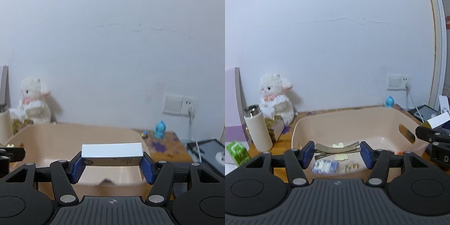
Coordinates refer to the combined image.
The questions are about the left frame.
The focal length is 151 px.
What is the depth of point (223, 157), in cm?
51.4
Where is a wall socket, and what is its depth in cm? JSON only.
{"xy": [180, 105], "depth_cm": 64.5}
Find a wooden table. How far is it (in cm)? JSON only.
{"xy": [170, 146], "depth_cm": 55.6}
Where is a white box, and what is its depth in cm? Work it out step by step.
Location: (112, 152)
Edge pixels: (81, 156), (143, 154)
Apparent span = sqrt((143 - 81)**2 + (156 - 154)**2) = 62 px
True span ~ 5.3 cm
Depth = focal length * true span / apparent span = 151 * 5.3 / 62 = 12.9 cm
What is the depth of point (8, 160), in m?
0.113
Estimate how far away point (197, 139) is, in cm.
70.5
